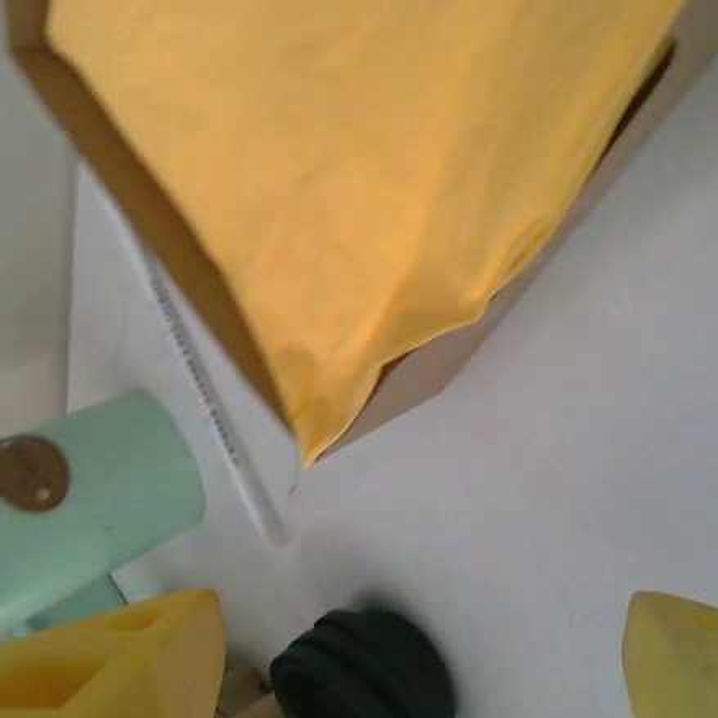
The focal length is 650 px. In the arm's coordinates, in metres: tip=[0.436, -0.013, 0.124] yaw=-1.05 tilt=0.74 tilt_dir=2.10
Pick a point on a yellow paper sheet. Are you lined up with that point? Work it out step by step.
Yellow paper sheet: pixel (370, 159)
Spot straight below the gripper: (705, 385)
Offset right in the image ≈ -0.080 m
Offset up in the image ≈ 0.052 m
Image right, in the arm's axes = (cos(yaw), sin(yaw)) = (cos(-1.05), sin(-1.05)) = (0.498, -0.867)
Image up, in the arm's axes = (-sin(yaw), cos(yaw)) = (0.867, 0.498)
Move = offset right × image right + offset up × image up = -0.080 × (0.498, -0.867) + 0.052 × (0.867, 0.498) = (0.005, 0.095) m
New position = tip + move = (0.436, -0.013) + (0.005, 0.095) = (0.441, 0.082) m
Length of the move = √(0.005² + 0.095²) = 0.095 m
Lined up (within 0.02 m)? 0.095 ≥ 0.02, so no
